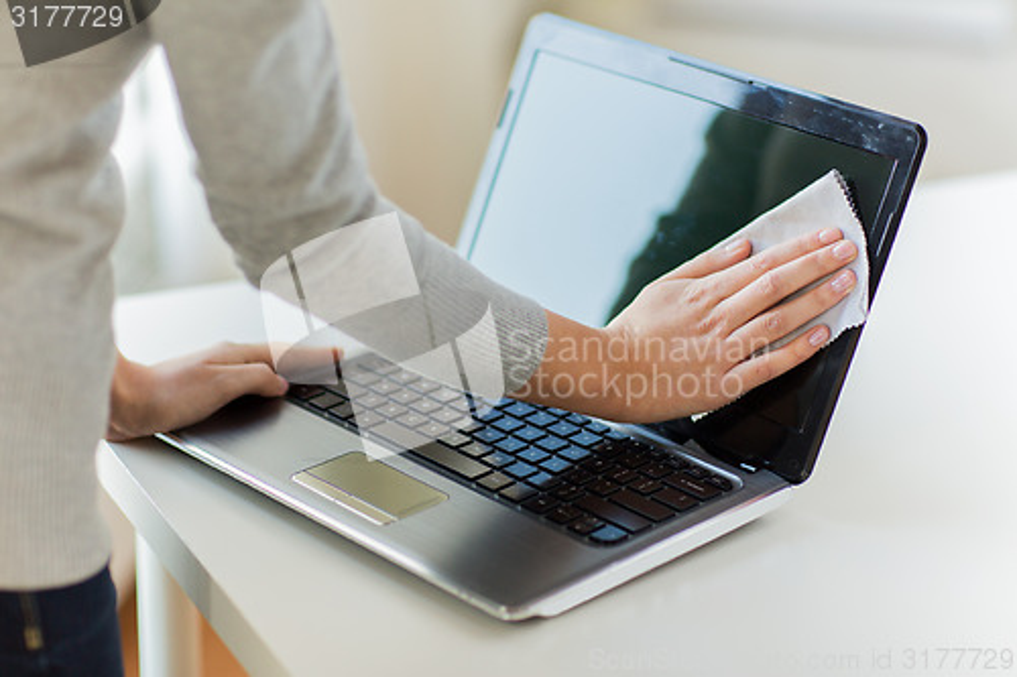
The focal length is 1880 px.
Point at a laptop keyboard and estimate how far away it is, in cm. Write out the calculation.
Location: (519, 454)
Edge pixels: (291, 389), (714, 499)
Apparent size = √((714 - 291)² + (499 - 389)²) = 437 px
Physical size ≈ 25.1 cm
Distance from the camera = focal length · physical size / apparent size = 1880 · 25.1 / 437 = 108.0 cm
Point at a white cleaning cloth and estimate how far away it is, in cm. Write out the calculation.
Location: (804, 222)
Edge pixels: (800, 194), (847, 328)
Apparent size = √((847 - 800)² + (328 - 194)²) = 142 px
Physical size ≈ 8.4 cm
Distance from the camera = focal length · physical size / apparent size = 1880 · 8.4 / 142 = 111.2 cm
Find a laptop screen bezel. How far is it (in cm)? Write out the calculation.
Location: (751, 104)
Edge pixels: (552, 15), (849, 364)
Apparent size = √((849 - 552)² + (364 - 15)²) = 458 px
Physical size ≈ 27.8 cm
Distance from the camera = focal length · physical size / apparent size = 1880 · 27.8 / 458 = 114.1 cm
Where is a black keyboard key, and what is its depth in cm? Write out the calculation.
Location: (452, 460)
Edge pixels: (417, 448), (487, 472)
Apparent size = √((487 - 417)² + (472 - 448)²) = 74 px
Physical size ≈ 4.2 cm
Distance from the camera = focal length · physical size / apparent size = 1880 · 4.2 / 74 = 106.7 cm
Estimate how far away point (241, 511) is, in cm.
104.1
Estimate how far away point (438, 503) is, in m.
1.03
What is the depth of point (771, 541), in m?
1.03
